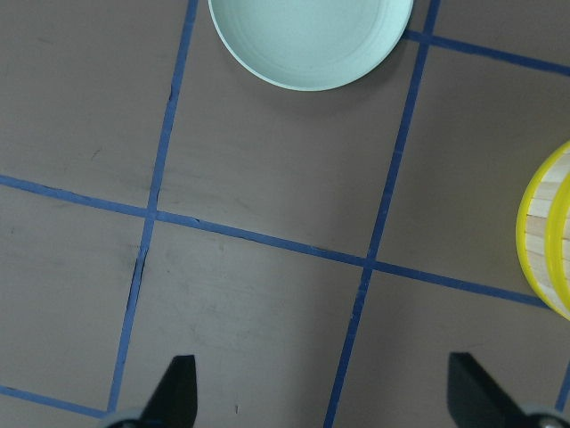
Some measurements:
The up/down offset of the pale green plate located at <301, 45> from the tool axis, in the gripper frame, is 20 cm up.
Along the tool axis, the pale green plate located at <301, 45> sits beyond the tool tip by 28 cm.
